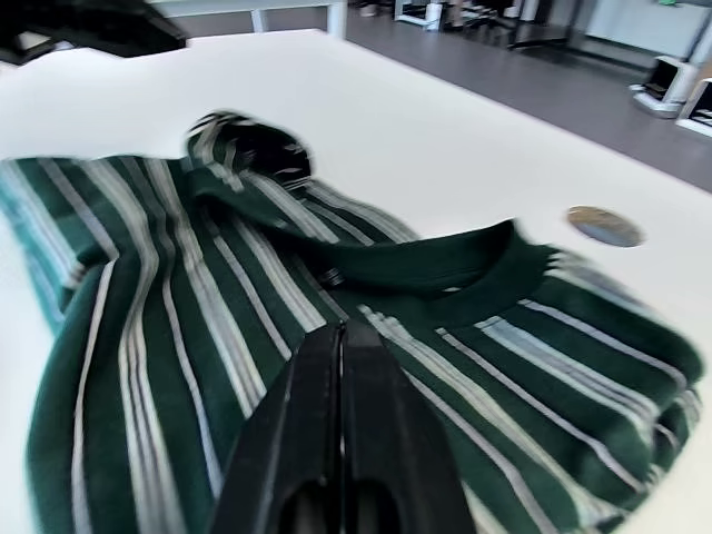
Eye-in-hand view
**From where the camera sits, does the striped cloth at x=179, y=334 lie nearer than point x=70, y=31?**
yep

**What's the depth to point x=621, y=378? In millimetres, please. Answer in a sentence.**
I'd estimate 127 millimetres.

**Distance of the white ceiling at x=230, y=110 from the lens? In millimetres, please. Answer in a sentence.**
I can't tell, because I don't see any white ceiling.

